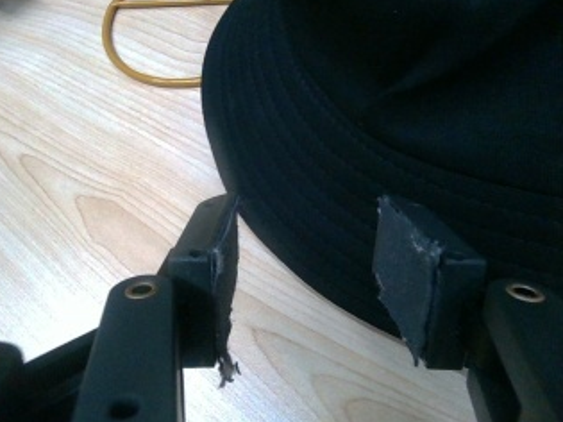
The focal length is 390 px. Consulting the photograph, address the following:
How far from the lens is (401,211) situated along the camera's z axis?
0.304ft

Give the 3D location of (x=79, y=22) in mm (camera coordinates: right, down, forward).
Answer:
(-156, -146, 292)

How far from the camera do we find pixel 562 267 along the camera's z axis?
0.133 meters

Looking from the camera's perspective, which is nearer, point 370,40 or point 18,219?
point 370,40

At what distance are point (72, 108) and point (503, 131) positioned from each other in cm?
24.7

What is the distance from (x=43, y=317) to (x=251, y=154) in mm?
131

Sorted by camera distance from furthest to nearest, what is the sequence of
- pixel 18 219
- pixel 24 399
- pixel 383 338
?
1. pixel 18 219
2. pixel 383 338
3. pixel 24 399

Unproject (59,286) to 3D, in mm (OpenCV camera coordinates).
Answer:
(-113, 39, 193)

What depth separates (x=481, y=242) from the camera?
0.140 metres

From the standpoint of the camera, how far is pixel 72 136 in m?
0.239

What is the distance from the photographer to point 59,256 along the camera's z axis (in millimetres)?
201

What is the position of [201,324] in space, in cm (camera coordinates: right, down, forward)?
(-1.6, 2.2, 7.7)

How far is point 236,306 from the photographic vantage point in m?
0.174

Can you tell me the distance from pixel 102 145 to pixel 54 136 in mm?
39

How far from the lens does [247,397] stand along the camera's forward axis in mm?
157

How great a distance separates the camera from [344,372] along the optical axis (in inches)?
6.11

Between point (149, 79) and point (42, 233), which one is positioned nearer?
point (42, 233)

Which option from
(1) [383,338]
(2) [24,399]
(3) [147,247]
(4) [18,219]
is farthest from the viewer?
(4) [18,219]

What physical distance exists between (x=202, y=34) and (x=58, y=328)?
7.86 inches

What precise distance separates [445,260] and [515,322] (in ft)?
0.050

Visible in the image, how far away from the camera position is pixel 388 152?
0.152 meters

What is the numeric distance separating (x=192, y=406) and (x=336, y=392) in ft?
0.195

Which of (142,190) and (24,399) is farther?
(142,190)
